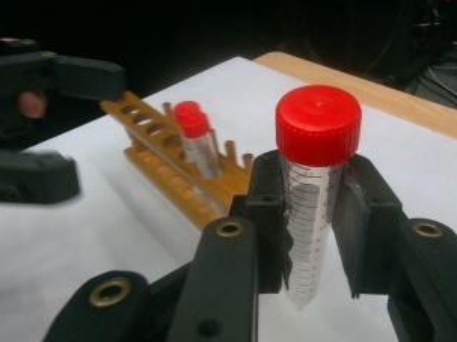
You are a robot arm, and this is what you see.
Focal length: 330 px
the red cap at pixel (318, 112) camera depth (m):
0.070
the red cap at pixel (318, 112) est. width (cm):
1.8
